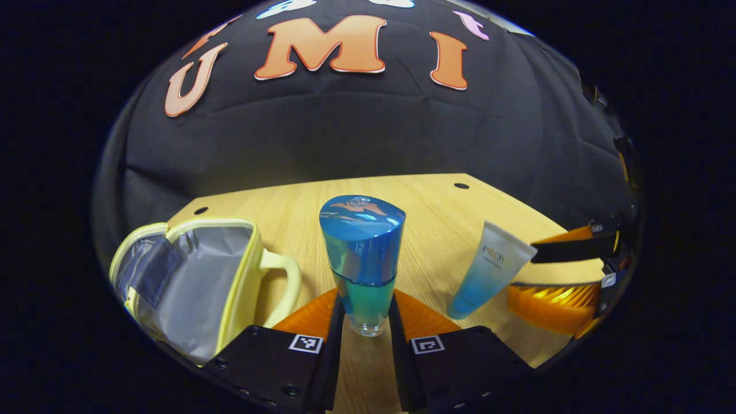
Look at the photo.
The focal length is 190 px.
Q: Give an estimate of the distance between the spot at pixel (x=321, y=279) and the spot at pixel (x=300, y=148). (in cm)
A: Approx. 44.8 centimeters.
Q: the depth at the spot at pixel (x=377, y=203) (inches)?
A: Approx. 3.5 inches.
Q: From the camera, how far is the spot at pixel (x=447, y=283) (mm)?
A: Approx. 229 millimeters.
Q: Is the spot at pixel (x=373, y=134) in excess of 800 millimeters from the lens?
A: No.
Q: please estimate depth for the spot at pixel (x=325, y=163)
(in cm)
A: Approx. 56.7 centimeters.
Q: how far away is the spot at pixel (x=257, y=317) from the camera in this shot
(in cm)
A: Approx. 16.6 centimeters.
